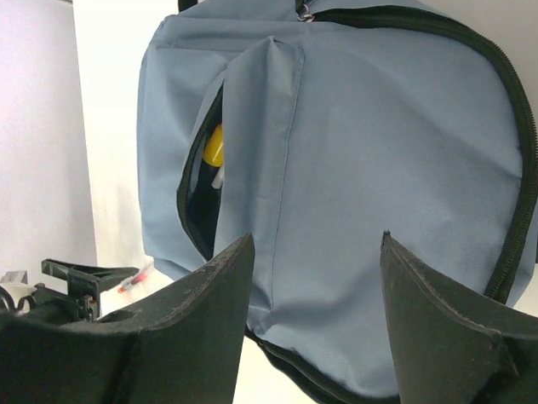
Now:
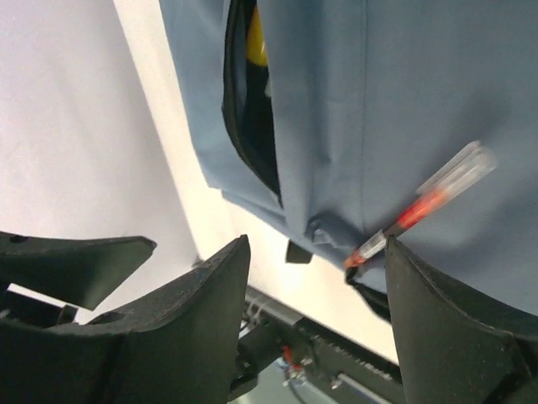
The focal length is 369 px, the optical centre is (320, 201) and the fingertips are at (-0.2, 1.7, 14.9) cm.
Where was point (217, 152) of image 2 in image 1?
[160, 225]
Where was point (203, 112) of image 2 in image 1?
[155, 193]
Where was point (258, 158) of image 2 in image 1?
[196, 232]
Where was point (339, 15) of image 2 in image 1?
[272, 144]
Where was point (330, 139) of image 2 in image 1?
[255, 224]
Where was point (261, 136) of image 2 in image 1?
[204, 216]
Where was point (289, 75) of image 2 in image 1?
[235, 176]
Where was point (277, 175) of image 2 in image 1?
[213, 246]
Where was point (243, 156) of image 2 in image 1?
[186, 229]
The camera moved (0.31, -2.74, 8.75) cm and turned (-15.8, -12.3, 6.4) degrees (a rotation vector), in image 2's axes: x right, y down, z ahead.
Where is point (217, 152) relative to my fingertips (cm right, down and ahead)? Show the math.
Same point in image 1: (160, 225)
Lens distortion: small
With the camera's turn undone = (160, 225) rotated by (15.8, 12.3, -6.4) degrees = (244, 136)
Shift in x = 244 − 217 = 27 px
Pixels from centre = 244 − 320 = -76 px
Depth = (focal length × move right − pixels from centre × move ahead) ÷ shift = (369 × 0.31 − (-76) × 8.75) ÷ 27 = (114.39 − (-665)) ÷ 27 = 779.39 ÷ 27 = 28.9 cm
Right of the camera = (x − centre x) × depth ÷ focal length = (217 − 320) × 28.9 ÷ 369 = -8.1 cm
Down from the camera = (y − centre y) × depth ÷ focal length = (152 − 201) × 28.9 ÷ 369 = -3.8 cm
From the fingertips = (right, down, depth) − fingertips = (-8.1, -3.8, 28.9) − (-0.2, 1.7, 14.9) = (-7.9, -5.5, 14.0) cm
Between the fingers? no
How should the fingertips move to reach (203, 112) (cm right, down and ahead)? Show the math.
Same point in image 1: (155, 193)
Lens distortion: small
With the camera's turn undone = (155, 193) rotated by (15.8, 12.3, -6.4) degrees = (234, 106)
Shift in x = 234 − 203 = 31 px
Pixels from centre = 234 − 320 = -86 px
Depth = (focal length × move right − pixels from centre × move ahead) ÷ shift = (369 × 0.31 − (-86) × 8.75) ÷ 31 = (114.39 − (-752.5)) ÷ 31 = 866.89 ÷ 31 = 28.0 cm
Right of the camera ≈ -9.0 cm
Down from the camera ≈ -6.7 cm
From the fingertips = (right, down, depth) − fingertips = (-9.0, -6.7, 28.0) − (-0.2, 1.7, 14.9) = (-8.8, -8.4, 13.1) cm
Between the fingers? no
